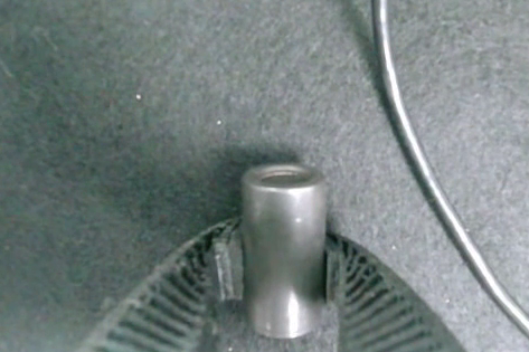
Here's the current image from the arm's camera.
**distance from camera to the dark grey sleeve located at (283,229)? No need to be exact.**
Approximately 4 in.

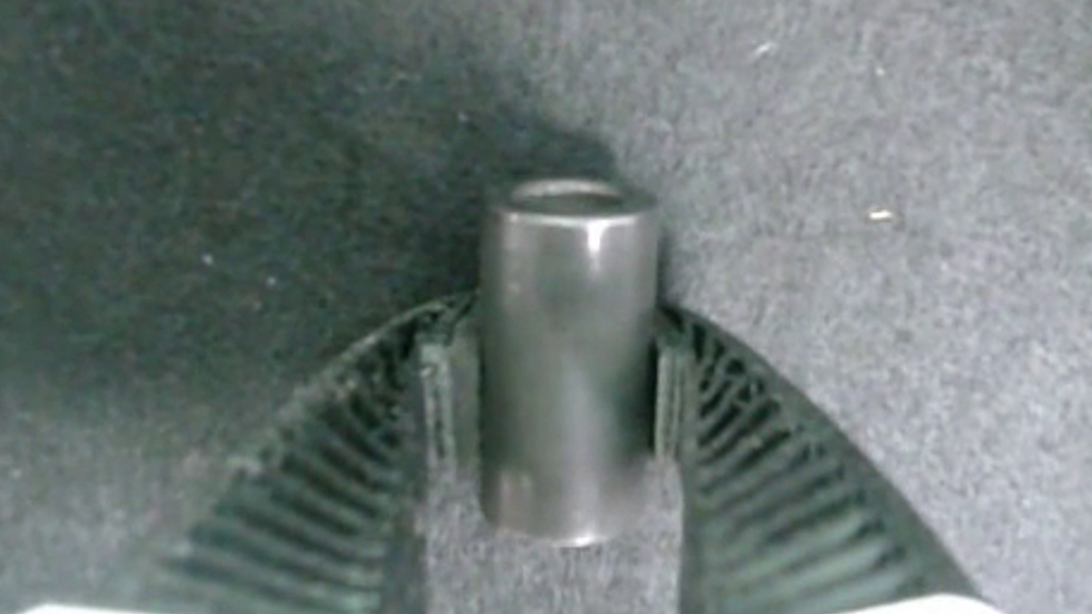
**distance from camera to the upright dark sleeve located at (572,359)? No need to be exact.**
Approximately 4 in.

